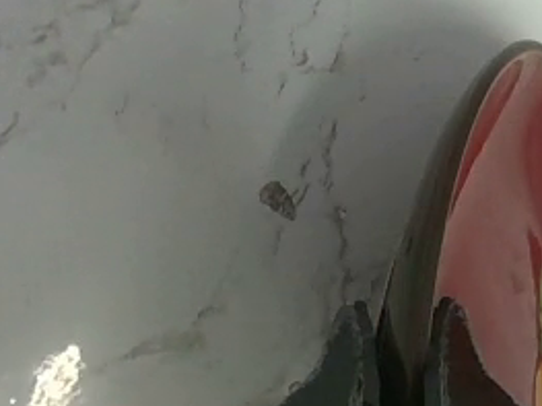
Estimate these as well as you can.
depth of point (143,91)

15.9 cm.

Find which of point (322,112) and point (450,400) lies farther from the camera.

Point (322,112).

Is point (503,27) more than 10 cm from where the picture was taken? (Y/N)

Y.

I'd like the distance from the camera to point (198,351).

17.5 cm.

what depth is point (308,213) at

18.1 cm.

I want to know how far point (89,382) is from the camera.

16.5 cm.

